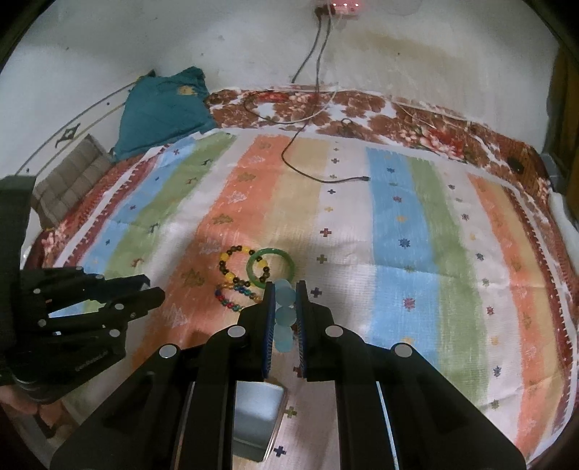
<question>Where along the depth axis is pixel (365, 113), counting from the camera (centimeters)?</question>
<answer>67.5 cm</answer>
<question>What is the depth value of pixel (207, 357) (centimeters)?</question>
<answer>6.5 cm</answer>
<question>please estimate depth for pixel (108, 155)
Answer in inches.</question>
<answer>23.0 in</answer>
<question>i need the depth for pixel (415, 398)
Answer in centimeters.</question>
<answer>4.4 cm</answer>
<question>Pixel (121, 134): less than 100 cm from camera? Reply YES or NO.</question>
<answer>YES</answer>
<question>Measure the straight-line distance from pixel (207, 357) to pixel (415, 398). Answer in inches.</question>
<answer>2.7 in</answer>
